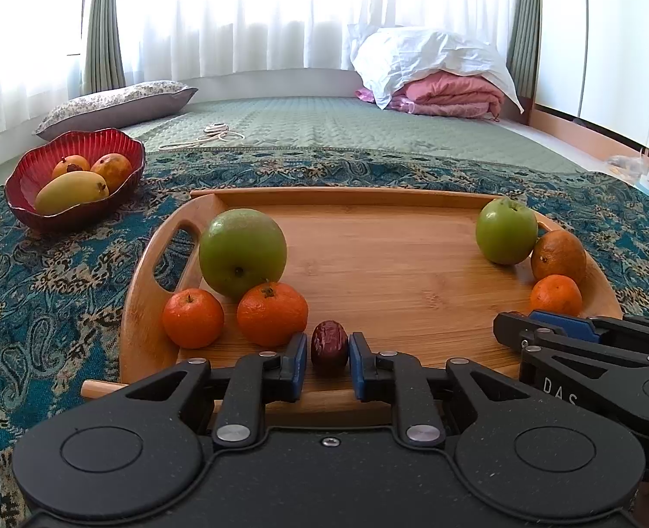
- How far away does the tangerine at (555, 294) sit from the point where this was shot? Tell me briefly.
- Estimated at 6.9 inches.
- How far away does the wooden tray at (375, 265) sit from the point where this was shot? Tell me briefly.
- Estimated at 9.8 inches.
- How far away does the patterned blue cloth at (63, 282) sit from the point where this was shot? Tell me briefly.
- Estimated at 8.6 inches.
